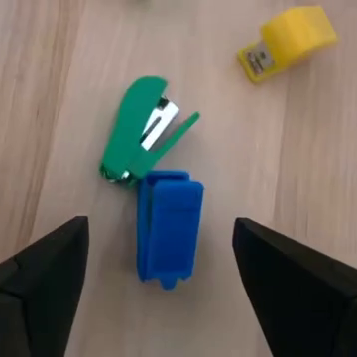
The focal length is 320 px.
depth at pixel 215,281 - 5 inches.
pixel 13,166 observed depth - 4 inches.
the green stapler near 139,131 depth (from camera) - 4 inches.
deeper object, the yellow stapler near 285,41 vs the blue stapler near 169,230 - The yellow stapler.
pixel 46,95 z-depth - 5 inches.
